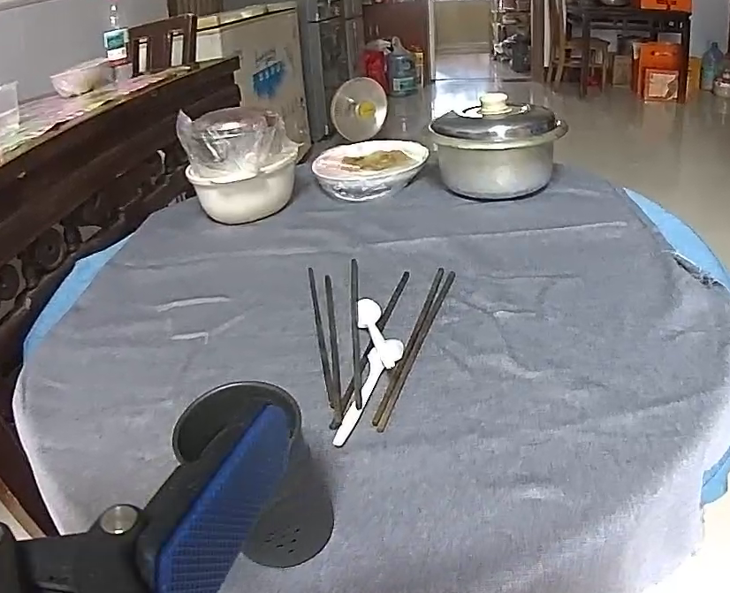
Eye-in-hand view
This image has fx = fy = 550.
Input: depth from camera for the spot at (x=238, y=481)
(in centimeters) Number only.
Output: 10.0
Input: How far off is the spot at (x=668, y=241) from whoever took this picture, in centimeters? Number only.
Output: 60.5
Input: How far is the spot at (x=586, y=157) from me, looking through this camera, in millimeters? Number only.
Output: 2643
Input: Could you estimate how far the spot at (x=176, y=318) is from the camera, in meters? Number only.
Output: 0.612
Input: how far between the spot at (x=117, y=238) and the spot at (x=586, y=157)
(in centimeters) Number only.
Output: 247.7
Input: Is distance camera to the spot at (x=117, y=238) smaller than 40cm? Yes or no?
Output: No
